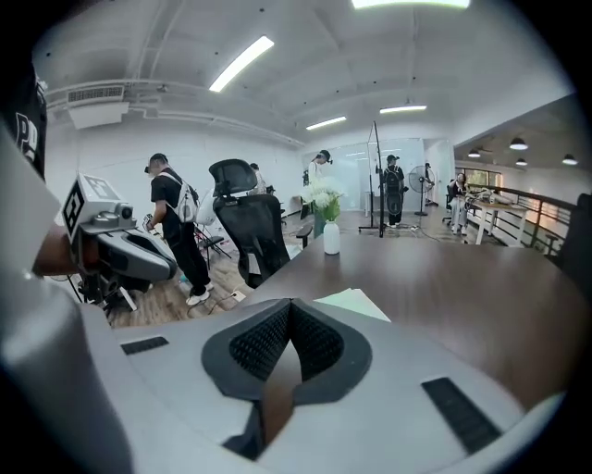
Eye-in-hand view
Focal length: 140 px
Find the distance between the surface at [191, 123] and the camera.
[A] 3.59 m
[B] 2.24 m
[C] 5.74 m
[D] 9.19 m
[B]
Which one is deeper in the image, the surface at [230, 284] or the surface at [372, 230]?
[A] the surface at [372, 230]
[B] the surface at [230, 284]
[A]
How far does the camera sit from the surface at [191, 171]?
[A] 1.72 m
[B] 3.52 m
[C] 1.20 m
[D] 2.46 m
[D]
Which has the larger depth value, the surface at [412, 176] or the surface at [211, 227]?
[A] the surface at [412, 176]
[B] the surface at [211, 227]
[A]
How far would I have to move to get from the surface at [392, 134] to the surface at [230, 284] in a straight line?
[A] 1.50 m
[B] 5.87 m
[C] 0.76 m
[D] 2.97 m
[B]
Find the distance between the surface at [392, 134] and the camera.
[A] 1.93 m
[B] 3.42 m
[B]
